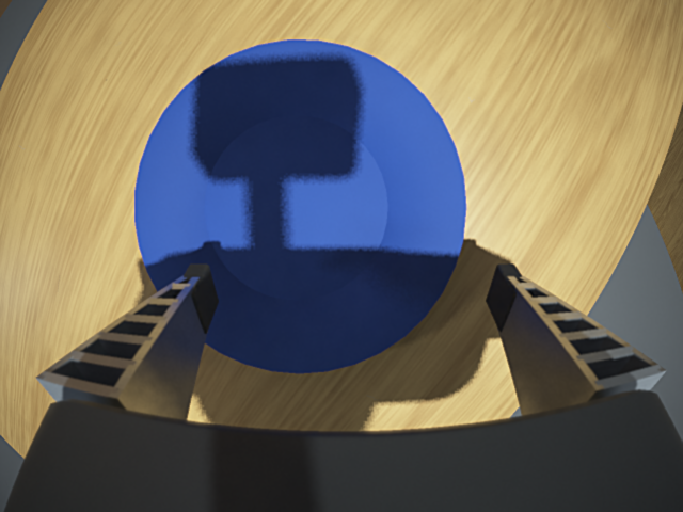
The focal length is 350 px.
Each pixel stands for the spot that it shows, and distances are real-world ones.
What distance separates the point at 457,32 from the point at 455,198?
8.5 centimetres

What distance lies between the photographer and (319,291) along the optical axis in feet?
0.507

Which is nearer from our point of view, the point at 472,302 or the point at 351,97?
the point at 351,97

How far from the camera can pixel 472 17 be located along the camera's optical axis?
0.443 feet

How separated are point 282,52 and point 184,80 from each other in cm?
5.3

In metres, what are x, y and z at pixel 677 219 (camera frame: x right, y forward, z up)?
(1.210, 0.825, 0.133)

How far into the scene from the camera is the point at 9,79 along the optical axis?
134mm

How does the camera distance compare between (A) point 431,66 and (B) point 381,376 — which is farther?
(B) point 381,376

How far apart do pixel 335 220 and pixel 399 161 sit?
3.7 centimetres

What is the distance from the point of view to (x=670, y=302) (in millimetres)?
165

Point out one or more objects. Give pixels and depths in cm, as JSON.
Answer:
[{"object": "plate", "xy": [303, 203], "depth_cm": 14.8}]

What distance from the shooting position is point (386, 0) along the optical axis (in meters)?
0.134

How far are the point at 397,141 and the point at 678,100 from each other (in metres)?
0.214

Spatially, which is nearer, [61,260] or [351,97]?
[351,97]

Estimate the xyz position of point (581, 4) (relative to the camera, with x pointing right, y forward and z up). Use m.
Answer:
(0.141, 0.130, 0.147)

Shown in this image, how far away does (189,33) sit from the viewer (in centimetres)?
13.6

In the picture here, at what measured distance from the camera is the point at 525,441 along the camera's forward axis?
0.045 meters

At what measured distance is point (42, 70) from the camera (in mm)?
135
